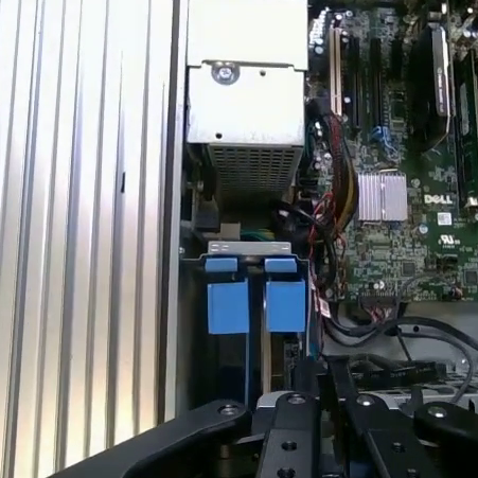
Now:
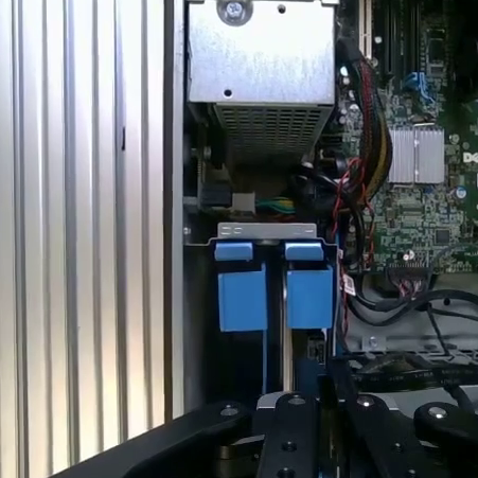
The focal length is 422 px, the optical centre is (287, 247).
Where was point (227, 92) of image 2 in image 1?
[218, 135]
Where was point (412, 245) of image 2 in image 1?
[382, 276]
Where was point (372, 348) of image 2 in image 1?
hidden
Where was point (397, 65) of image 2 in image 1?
[365, 121]
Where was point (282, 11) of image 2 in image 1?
[263, 74]
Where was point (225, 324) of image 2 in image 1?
[212, 328]
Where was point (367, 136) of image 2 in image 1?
[336, 176]
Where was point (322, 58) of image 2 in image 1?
[295, 110]
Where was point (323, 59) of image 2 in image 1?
[296, 111]
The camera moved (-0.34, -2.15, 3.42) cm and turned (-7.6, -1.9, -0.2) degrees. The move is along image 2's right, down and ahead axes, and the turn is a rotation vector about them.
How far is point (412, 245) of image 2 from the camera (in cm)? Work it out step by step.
Same point in image 1: (382, 276)
Lens distortion: small
Corrected for the turn = (382, 276) rotated by (7.6, 1.9, 0.2) degrees = (397, 220)
Shift in y = 220 - 245 = -25 px
Pixels from centre = 220 - 247 = -27 px
Depth = (focal length * move down - pixels from centre * move ahead) / shift = (422 * (-2.15) - (-27) * 3.42) / (-25) = (-907.3 - (-92.34)) / (-25) = -814.96 / (-25) = 32.6 cm
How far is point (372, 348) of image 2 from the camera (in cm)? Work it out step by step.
Same point in image 1: hidden, so can't triangulate
Estimated depth: about 33.6 cm
